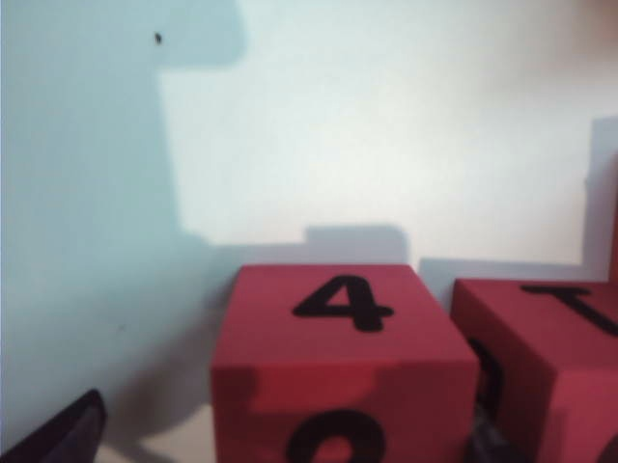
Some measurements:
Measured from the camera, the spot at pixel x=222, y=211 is 123mm away.
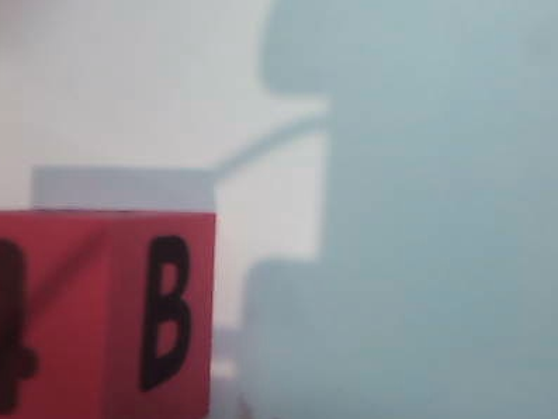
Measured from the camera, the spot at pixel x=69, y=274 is 118mm away.
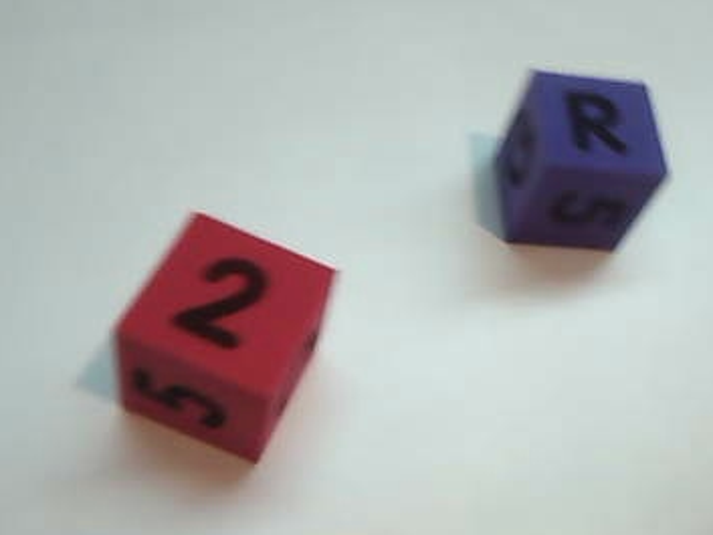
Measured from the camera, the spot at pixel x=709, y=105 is 450mm away.
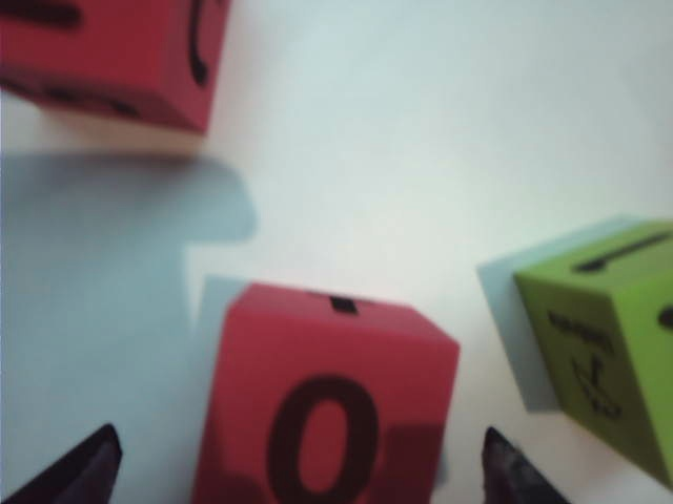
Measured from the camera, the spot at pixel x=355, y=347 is 100mm away.
